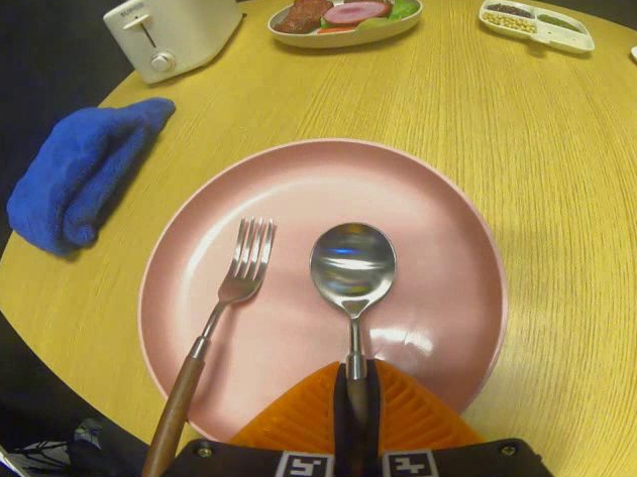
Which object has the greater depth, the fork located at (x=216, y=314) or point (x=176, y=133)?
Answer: Point (x=176, y=133), I'd say.
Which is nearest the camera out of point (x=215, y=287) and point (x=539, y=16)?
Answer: Point (x=215, y=287) is closest.
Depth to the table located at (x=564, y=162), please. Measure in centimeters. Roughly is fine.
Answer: 19 centimeters or so.
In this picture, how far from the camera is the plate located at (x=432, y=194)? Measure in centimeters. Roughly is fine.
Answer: 18 centimeters.
